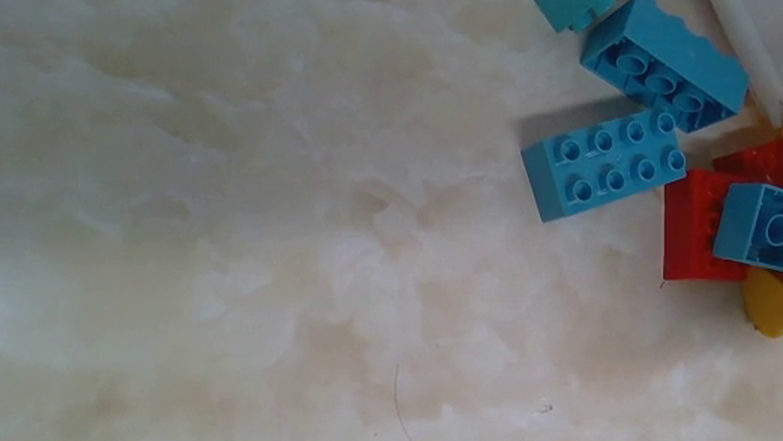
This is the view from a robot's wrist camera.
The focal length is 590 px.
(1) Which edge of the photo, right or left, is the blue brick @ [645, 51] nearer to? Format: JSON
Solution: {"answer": "right"}
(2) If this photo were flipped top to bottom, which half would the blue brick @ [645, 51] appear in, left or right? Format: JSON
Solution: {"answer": "right"}
